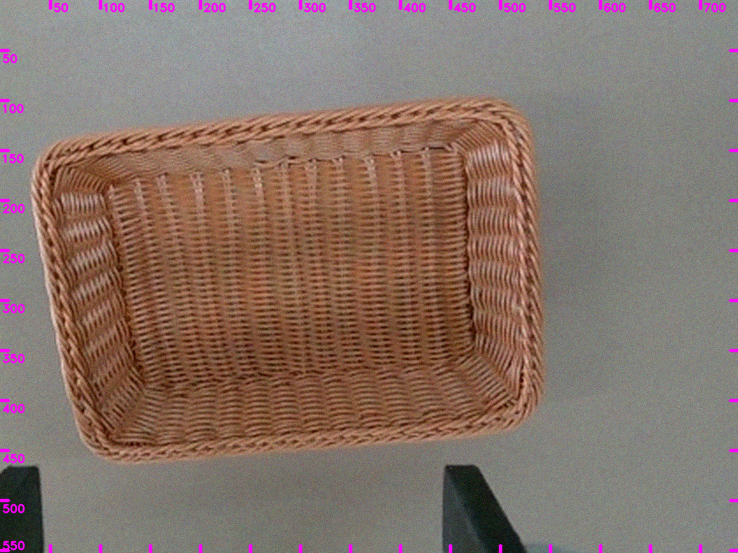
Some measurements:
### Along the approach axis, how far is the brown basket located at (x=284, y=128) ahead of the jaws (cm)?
30.3 centimeters

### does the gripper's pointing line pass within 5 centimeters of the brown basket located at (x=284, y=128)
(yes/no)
No

